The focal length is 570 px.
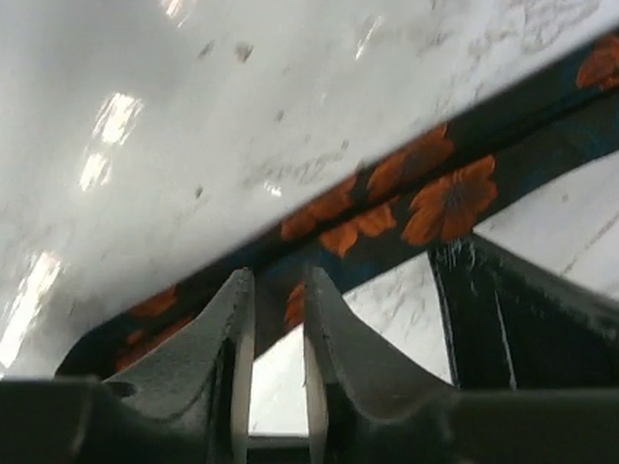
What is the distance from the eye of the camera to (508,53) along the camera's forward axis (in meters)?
0.213

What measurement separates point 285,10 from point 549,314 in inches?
5.52

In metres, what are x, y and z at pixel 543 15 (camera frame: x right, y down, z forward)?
(0.085, -0.079, 0.208)

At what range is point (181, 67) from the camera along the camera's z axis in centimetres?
16.6

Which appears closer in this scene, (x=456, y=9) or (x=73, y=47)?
(x=73, y=47)

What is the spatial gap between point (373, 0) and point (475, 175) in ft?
0.282

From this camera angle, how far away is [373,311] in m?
0.283

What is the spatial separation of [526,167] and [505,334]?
0.069 m

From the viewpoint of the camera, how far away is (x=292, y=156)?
20.3 cm

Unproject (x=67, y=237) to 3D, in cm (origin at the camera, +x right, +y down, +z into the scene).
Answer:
(-8.0, 0.2, 18.7)

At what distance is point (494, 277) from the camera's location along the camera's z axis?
0.751 ft

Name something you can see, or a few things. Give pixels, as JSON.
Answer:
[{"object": "tie", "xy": [451, 202]}]

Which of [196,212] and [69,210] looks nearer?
[69,210]

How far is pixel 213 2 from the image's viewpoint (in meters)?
0.157

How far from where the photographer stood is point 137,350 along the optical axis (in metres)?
0.222

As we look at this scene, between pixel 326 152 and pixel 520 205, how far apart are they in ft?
0.387

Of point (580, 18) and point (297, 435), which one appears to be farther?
point (297, 435)

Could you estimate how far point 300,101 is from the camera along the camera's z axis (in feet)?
0.623
